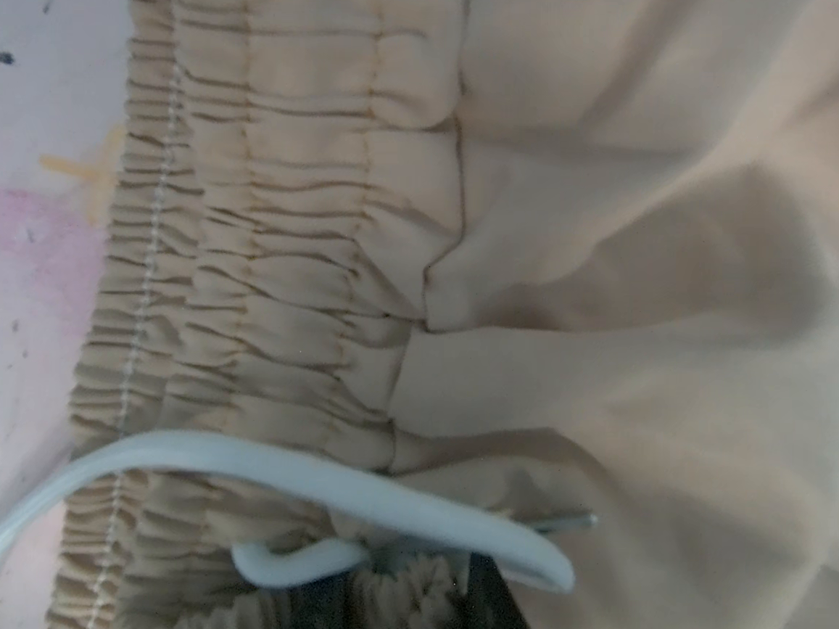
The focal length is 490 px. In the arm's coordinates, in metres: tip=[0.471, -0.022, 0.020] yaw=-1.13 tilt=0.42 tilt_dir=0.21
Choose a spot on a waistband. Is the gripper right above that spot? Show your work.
Waistband: at (298, 118)
Going straight down, the gripper lands at: (398, 572)
Offset right in the image ≈ -0.018 m
Offset up in the image ≈ 0.079 m
Image right, in the arm's axes = (cos(yaw), sin(yaw)) = (cos(-1.13), sin(-1.13)) = (0.427, -0.904)
Image up, in the arm's axes = (-sin(yaw), cos(yaw)) = (0.904, 0.427)
Move = offset right × image right + offset up × image up = -0.018 × (0.427, -0.904) + 0.079 × (0.904, 0.427) = (0.064, 0.050) m
Target = tip + move = (0.471, -0.022) + (0.064, 0.050) = (0.535, 0.028) m
Distance to move = √(0.064² + 0.050²) = 0.081 m
Lined up (within 0.02 m)? 0.081 ≥ 0.02, so no
